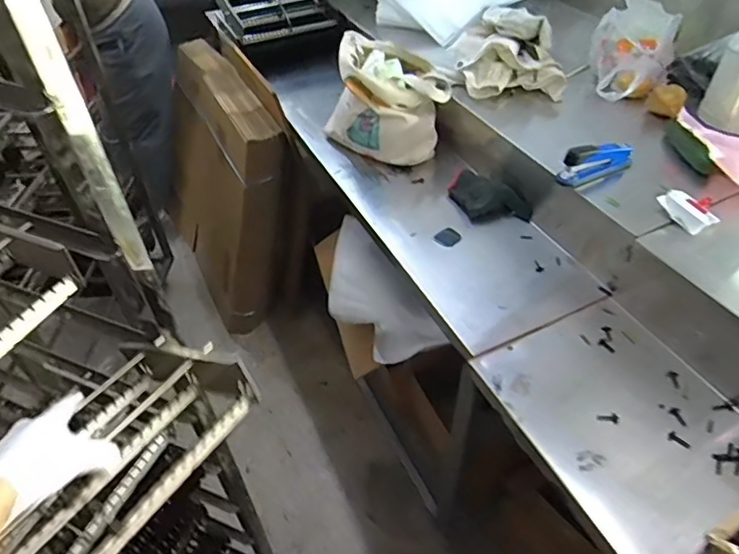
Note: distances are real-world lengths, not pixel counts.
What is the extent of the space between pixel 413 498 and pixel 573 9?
151.1cm

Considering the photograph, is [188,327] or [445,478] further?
[188,327]

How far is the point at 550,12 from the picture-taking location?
1708mm

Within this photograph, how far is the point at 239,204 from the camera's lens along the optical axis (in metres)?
1.625

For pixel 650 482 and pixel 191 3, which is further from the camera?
pixel 191 3

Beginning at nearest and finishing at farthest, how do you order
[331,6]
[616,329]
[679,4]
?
[616,329], [679,4], [331,6]

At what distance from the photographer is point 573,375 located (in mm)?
815

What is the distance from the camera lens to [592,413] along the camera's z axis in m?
0.780

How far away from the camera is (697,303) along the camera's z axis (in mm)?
780

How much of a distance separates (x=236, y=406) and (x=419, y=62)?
98.6 centimetres

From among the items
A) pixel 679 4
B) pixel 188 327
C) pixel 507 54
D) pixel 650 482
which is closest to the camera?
pixel 650 482

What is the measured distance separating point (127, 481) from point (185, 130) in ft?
5.491

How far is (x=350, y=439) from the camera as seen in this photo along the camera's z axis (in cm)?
159.4

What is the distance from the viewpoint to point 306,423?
5.407 feet

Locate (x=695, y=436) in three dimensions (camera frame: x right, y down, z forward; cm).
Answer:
(45.3, 22.1, 74.4)

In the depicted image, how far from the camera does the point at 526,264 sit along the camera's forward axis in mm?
1000

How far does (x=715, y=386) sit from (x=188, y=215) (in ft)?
6.207

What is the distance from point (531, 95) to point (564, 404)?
698 mm

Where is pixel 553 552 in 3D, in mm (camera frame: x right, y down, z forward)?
(416, 621, 1219)

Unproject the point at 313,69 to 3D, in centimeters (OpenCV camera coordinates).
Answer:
(-17.0, -63.0, 160.4)

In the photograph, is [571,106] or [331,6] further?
[331,6]

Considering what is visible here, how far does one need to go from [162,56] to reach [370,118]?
3.907 ft

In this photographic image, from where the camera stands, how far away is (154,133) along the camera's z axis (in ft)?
6.501
